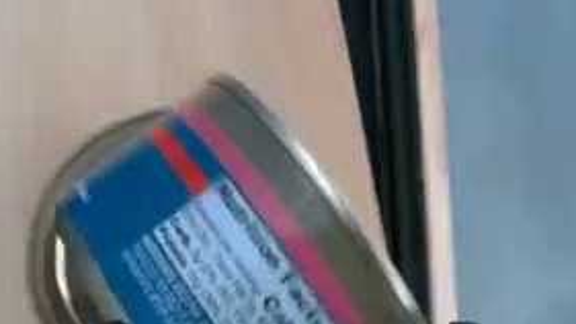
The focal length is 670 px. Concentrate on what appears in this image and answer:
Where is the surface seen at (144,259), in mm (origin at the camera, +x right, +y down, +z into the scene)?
(-24, 16, 107)

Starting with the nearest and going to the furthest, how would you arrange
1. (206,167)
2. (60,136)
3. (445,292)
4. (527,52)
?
(206,167), (60,136), (445,292), (527,52)

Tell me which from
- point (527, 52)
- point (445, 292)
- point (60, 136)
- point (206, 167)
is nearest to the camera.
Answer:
point (206, 167)

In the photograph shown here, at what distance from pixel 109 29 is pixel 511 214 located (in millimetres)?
1256

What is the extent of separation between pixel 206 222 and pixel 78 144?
17.0 cm

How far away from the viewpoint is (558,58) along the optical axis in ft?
4.86

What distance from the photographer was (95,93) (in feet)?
0.88

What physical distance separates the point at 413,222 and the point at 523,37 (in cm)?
114.9

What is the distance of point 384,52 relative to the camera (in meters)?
0.46

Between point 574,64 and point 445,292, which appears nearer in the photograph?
point 445,292

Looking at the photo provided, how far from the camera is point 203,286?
0.341ft

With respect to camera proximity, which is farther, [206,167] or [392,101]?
[392,101]

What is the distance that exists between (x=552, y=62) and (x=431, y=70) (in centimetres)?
111.1

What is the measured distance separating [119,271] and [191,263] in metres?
0.01

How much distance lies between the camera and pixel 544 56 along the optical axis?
1.48m

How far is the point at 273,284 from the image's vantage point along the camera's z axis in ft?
0.34

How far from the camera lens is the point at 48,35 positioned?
26.7 centimetres

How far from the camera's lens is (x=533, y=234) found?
1.41 m

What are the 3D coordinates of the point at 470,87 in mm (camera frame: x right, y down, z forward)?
(369, -148, 1428)

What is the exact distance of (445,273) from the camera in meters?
0.44

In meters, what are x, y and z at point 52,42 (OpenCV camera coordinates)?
(-0.095, -0.048, 0.267)

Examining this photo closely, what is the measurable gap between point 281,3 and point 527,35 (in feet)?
4.25

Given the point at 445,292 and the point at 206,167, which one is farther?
the point at 445,292
